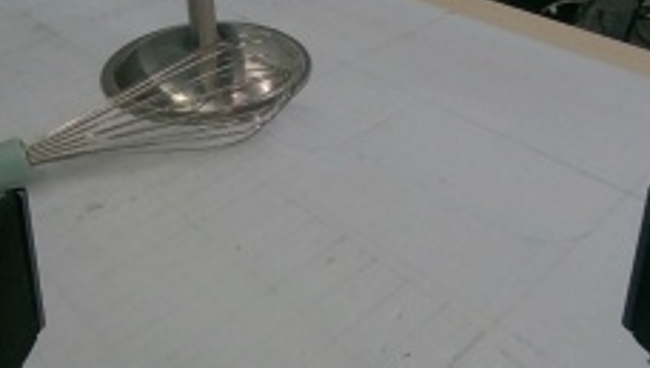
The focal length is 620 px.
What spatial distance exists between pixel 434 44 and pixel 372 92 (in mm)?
88

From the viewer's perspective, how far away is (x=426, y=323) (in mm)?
263

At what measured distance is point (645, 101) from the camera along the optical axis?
0.410m

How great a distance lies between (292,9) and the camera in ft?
1.706

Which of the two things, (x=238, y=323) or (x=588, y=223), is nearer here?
(x=238, y=323)

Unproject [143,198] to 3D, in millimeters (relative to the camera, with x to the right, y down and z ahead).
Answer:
(-96, 8, 321)

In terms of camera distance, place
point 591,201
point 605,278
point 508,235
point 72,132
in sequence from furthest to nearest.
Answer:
1. point 72,132
2. point 591,201
3. point 508,235
4. point 605,278

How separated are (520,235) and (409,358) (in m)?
0.095

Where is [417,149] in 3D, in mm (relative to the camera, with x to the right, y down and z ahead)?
(52, -20, 362)

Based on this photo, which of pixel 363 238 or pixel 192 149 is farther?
pixel 192 149

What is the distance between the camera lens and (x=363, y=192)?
33.1 cm

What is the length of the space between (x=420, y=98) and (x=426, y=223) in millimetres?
122

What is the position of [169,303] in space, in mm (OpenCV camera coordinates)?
(-68, 52, 266)

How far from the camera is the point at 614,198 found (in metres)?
0.332

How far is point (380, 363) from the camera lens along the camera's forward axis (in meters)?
0.247

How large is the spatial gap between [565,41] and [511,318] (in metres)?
0.284

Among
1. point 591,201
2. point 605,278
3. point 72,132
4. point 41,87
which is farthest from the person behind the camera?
point 41,87

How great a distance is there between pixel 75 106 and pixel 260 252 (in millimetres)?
185

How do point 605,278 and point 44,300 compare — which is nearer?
point 44,300

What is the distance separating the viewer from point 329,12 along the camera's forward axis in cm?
51.7

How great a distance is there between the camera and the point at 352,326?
10.25 inches

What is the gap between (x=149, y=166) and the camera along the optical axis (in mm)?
344

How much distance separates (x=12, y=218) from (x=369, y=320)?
19.8 centimetres
